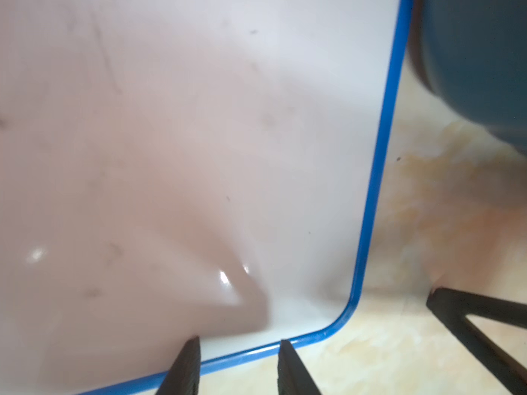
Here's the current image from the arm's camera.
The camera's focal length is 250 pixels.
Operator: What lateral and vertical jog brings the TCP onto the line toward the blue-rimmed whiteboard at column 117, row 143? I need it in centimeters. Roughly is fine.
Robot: left 4, up 7
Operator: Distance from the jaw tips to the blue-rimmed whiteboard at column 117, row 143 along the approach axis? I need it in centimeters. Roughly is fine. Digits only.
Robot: 1
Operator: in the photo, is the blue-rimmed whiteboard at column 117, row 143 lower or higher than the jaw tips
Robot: higher
